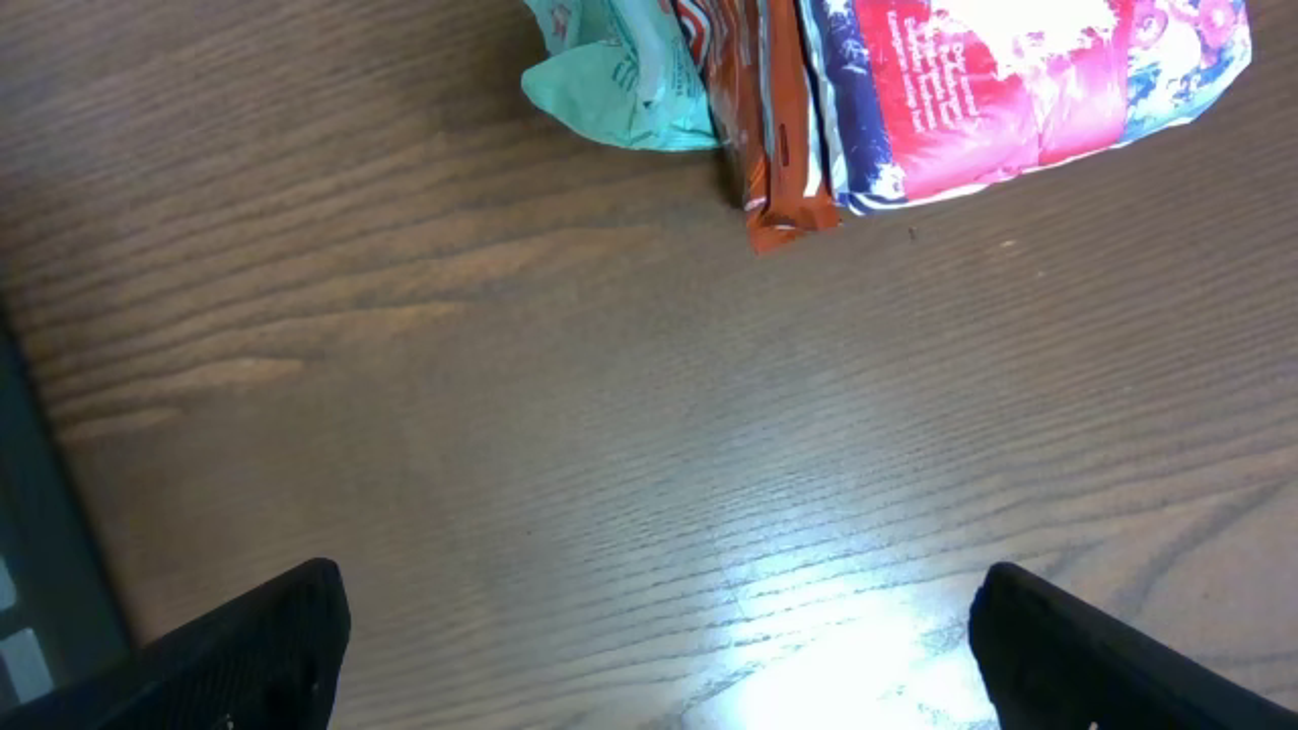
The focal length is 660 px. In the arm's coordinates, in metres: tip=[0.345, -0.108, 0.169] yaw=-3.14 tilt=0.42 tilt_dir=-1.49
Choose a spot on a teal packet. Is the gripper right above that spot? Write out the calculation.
Teal packet: at (615, 84)
Spot straight below the gripper: (665, 432)
Gap right in the picture ≈ -0.018 m
Gap up in the picture ≈ 0.125 m
Picture right, in the arm's axes = (cos(yaw), sin(yaw)) = (cos(-3.14), sin(-3.14)) = (-1.000, -0.002)
Picture up, in the arm's axes = (-sin(yaw), cos(yaw)) = (0.002, -1.000)
Move = gap right × picture right + gap up × picture up = -0.018 × (-1.000, -0.002) + 0.125 × (0.002, -1.000) = (0.018, -0.125) m
New position = tip + move = (0.345, -0.108) + (0.018, -0.125) = (0.363, -0.233) m
Length of the move = √(0.018² + (-0.125)²) = 0.126 m
Lined up (within 0.02 m)? 0.126 ≥ 0.02, so no
